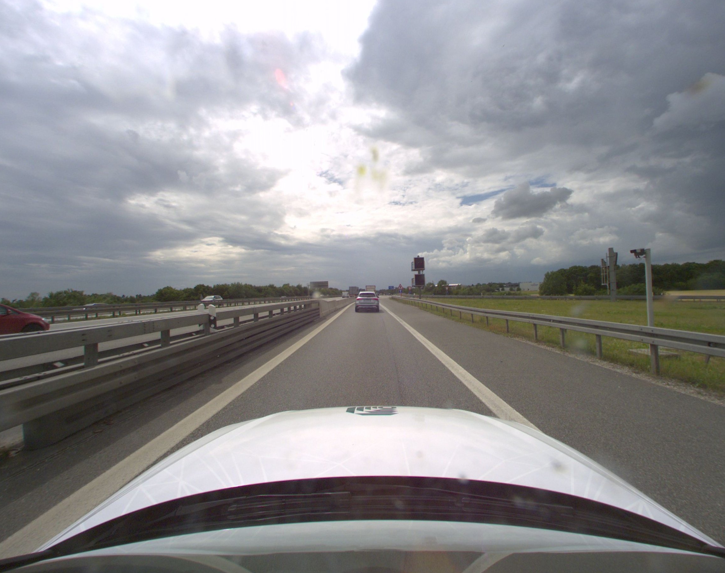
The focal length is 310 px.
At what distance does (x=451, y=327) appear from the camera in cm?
1278

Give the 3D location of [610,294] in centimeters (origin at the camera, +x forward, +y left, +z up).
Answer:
(5100, -4180, -139)

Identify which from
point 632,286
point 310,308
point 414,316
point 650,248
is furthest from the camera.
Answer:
point 632,286

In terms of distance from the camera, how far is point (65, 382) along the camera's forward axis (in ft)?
10.1

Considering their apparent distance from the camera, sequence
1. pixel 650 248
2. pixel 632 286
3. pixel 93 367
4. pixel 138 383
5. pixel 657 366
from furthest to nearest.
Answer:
pixel 632 286, pixel 650 248, pixel 657 366, pixel 138 383, pixel 93 367

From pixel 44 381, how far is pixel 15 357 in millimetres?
425

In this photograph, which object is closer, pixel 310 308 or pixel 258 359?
pixel 258 359

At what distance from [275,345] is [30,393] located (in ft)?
20.7

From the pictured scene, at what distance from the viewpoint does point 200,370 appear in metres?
5.85

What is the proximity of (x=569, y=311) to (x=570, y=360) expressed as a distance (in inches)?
790

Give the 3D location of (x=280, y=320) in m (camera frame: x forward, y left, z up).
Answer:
(10.59, 2.81, -1.18)

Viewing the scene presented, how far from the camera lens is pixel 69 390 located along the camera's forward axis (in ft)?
10.4

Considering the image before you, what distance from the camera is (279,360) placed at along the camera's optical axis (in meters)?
6.98

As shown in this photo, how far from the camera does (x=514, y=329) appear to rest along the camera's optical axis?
12.2 metres

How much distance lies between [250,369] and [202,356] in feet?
3.01

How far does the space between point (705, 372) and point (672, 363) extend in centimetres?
67

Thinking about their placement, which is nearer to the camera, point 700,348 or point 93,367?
point 93,367

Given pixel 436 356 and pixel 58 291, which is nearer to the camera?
pixel 436 356

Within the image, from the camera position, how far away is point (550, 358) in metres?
6.56

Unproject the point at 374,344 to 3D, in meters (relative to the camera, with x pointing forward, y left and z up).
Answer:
(8.87, -0.35, -1.67)

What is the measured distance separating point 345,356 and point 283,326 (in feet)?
14.4

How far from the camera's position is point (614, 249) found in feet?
139

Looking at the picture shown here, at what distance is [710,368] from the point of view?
235 inches
